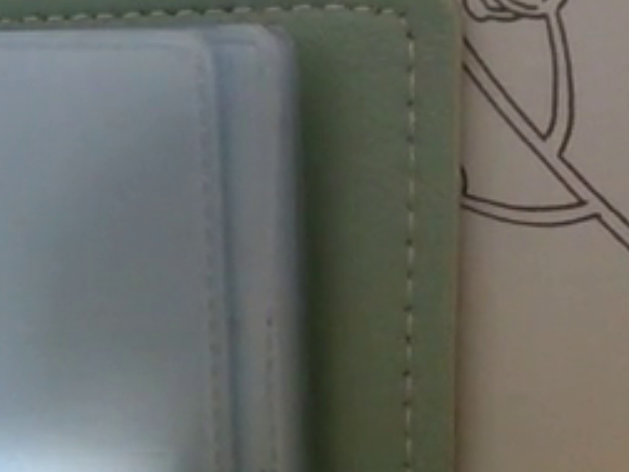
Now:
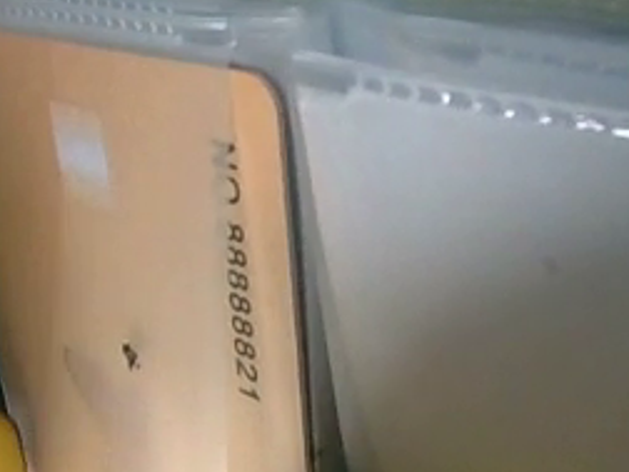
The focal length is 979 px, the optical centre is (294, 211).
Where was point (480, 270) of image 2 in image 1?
out of view
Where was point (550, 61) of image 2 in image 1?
out of view
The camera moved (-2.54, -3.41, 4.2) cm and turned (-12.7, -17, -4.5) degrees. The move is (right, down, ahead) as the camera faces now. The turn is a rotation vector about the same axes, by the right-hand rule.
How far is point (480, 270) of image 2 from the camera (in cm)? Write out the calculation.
Match in image 1: out of view, so can't triangulate
Depth by eye: about 7.0 cm
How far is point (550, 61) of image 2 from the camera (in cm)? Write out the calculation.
Match in image 1: out of view, so can't triangulate
Depth by eye: about 6.2 cm
